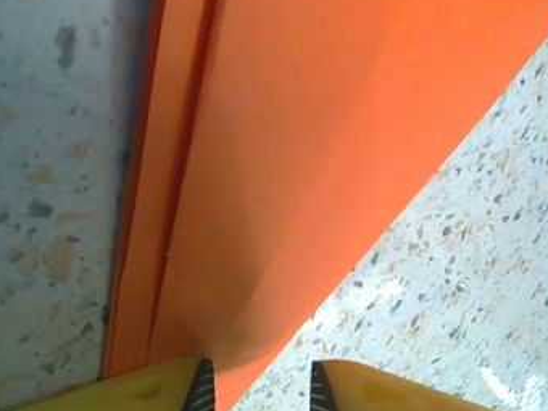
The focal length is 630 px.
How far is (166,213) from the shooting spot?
3.06 inches

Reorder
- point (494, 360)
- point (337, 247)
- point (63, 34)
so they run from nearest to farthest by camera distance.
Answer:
point (63, 34) → point (337, 247) → point (494, 360)

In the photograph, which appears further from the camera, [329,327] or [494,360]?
[494,360]

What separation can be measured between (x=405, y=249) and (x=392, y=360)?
0.028m

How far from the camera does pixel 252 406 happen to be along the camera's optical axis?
0.109 metres

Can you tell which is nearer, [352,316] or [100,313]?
[100,313]

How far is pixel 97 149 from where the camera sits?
6.8cm

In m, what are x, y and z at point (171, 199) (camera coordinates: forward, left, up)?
(0.077, 0.013, 0.001)

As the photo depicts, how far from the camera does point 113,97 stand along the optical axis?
0.220 ft

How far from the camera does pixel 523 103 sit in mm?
124

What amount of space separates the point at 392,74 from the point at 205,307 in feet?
0.143

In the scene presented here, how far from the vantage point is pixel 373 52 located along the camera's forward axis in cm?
8.8

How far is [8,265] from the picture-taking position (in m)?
0.068

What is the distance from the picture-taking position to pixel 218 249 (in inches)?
3.38

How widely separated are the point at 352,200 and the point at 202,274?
2.8 centimetres

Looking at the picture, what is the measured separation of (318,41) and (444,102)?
34 millimetres

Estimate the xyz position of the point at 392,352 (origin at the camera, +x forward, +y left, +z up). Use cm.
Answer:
(13.2, -2.4, -3.0)

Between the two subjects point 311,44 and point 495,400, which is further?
point 495,400

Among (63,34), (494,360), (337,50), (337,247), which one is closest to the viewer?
(63,34)

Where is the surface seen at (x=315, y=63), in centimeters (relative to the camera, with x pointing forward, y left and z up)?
(8.2, -0.5, 1.9)

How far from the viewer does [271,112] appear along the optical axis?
0.081 meters

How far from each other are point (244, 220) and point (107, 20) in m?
0.034
